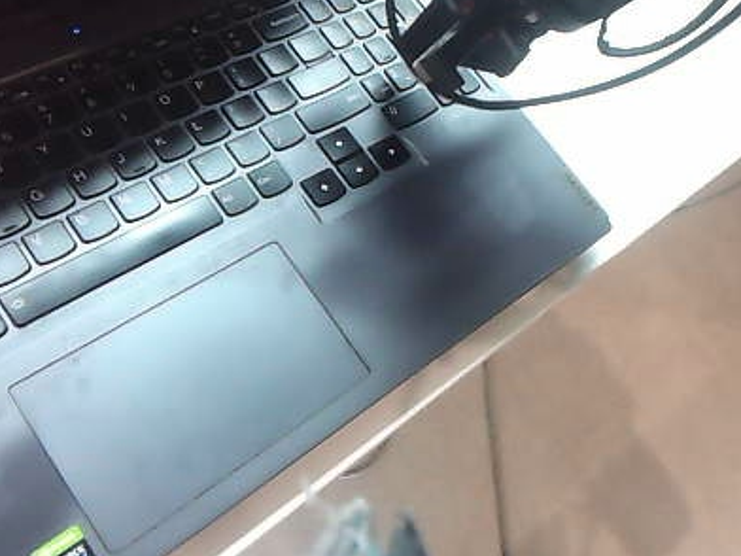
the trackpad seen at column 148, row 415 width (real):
7.5 cm
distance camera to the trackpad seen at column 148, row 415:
34.2 cm
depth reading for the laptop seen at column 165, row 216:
38.1 cm
